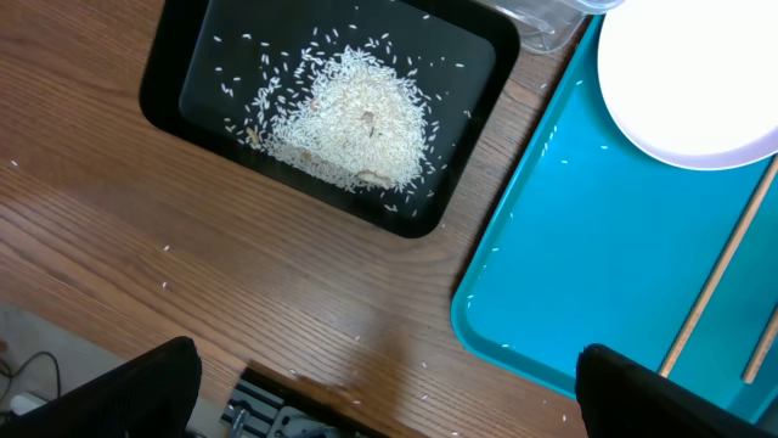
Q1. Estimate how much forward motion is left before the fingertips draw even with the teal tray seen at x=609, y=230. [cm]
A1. 24.0 cm

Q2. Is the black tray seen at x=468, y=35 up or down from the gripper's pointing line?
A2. up

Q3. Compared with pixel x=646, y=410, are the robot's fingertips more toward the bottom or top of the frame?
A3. top

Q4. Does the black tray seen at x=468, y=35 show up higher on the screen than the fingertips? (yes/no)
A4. yes

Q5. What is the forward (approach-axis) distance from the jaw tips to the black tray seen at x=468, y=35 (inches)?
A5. 11.4 in

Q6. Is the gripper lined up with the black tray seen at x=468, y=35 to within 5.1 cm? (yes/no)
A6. no

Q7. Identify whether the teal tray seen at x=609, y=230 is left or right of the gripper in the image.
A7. right

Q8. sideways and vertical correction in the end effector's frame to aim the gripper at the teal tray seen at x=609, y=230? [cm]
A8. 19.5 cm right / 9.0 cm down

